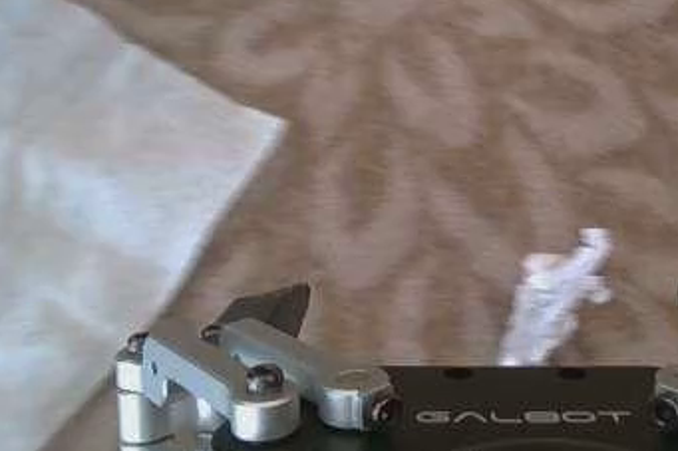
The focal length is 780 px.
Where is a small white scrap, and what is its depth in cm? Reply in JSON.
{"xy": [557, 283], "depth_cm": 26.8}
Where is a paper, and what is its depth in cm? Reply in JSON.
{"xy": [36, 175], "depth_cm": 27.0}
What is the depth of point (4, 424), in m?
0.243
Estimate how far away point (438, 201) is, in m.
0.277
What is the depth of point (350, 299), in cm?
26.4
